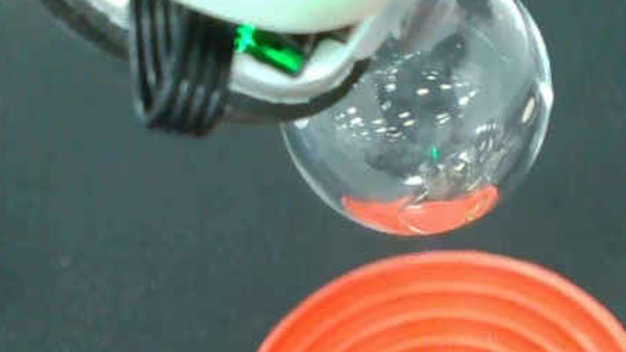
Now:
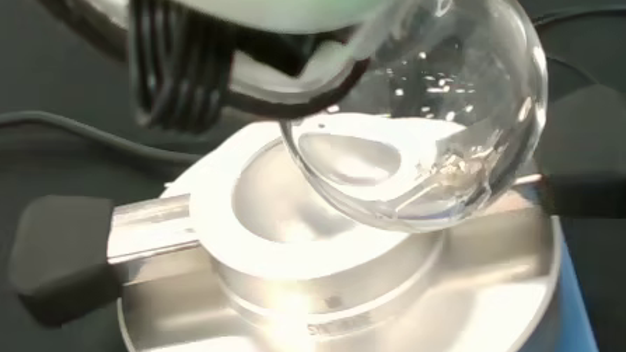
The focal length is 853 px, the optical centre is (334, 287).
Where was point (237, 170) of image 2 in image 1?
out of view
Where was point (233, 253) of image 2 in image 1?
out of view
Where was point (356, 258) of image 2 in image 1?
out of view
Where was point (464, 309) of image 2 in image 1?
out of view
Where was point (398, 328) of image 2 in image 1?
out of view
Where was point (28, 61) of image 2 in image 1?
out of view
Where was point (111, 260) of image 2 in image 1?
out of view
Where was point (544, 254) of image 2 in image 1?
out of view
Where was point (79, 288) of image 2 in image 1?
out of view
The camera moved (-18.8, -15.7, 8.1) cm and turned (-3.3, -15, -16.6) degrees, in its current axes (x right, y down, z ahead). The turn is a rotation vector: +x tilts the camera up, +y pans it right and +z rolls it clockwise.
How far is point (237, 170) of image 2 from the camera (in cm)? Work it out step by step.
In image 1: out of view, so can't triangulate
Depth: about 26.7 cm
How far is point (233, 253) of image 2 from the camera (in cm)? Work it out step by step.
In image 1: out of view, so can't triangulate
Depth: about 24.3 cm
